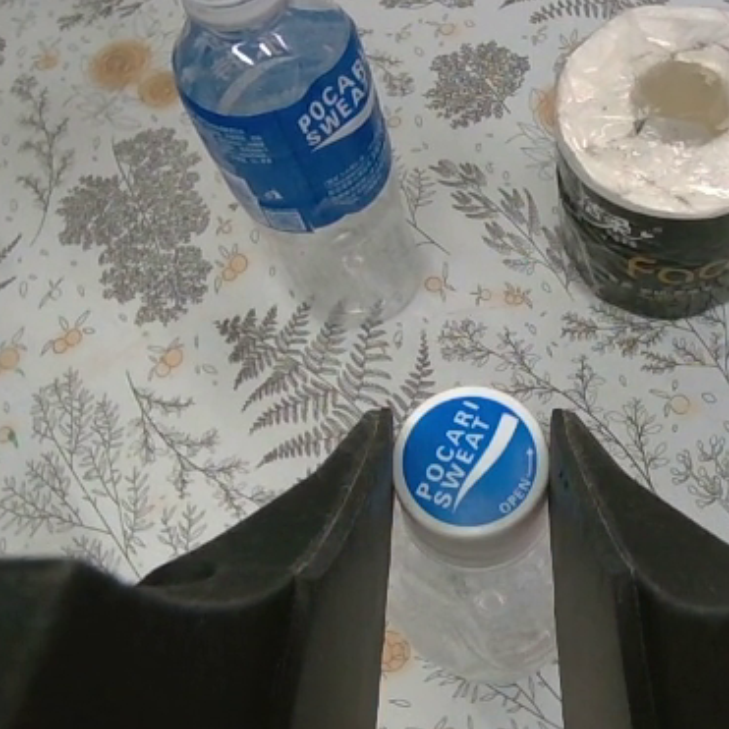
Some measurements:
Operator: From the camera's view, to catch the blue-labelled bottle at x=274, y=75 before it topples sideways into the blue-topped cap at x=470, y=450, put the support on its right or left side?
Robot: Right
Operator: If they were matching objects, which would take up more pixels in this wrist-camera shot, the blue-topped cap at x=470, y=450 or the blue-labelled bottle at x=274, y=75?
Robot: The blue-topped cap
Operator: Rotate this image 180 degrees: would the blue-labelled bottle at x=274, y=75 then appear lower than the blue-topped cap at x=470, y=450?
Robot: Yes
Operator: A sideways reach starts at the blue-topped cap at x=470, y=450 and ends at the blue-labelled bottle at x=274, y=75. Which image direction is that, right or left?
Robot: Left
